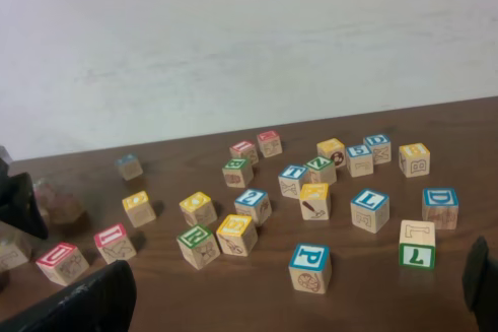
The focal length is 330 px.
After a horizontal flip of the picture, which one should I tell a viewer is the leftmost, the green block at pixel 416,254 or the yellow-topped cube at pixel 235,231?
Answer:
the green block
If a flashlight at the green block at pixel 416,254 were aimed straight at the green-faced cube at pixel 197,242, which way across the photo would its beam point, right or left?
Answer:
left
